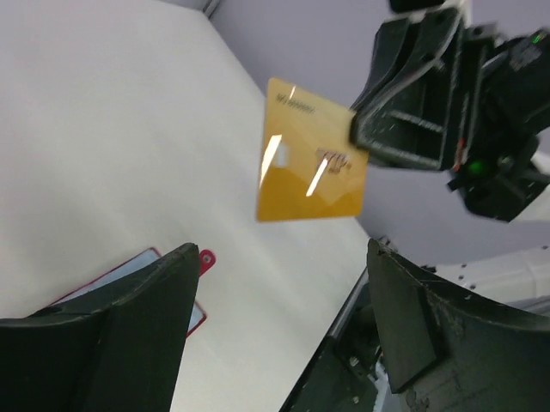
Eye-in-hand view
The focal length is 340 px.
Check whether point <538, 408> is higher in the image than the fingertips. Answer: no
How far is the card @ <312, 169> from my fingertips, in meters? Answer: 0.038 meters
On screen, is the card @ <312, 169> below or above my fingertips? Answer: above
